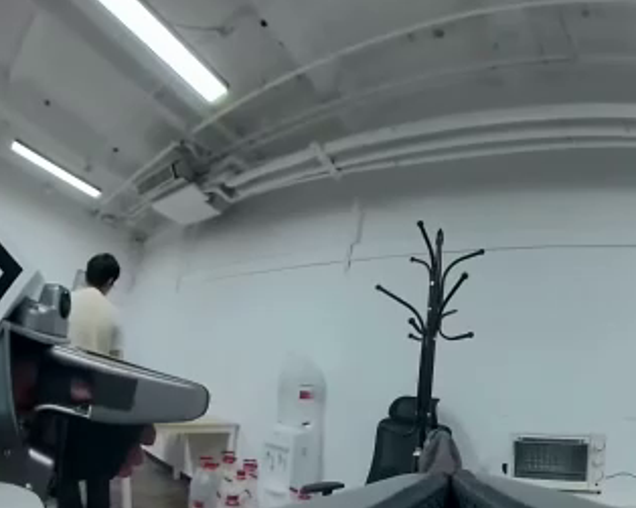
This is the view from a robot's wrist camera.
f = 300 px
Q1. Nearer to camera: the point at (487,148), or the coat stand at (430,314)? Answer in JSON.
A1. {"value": "coat stand at (430,314)"}

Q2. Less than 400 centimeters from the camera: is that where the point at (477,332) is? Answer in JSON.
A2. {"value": true}

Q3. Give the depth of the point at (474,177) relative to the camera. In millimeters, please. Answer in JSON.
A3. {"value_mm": 2277}

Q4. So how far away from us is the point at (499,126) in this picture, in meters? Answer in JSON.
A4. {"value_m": 1.759}

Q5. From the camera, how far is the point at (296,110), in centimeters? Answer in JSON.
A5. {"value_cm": 340.3}

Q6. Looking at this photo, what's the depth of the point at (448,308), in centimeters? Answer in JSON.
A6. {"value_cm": 189.2}

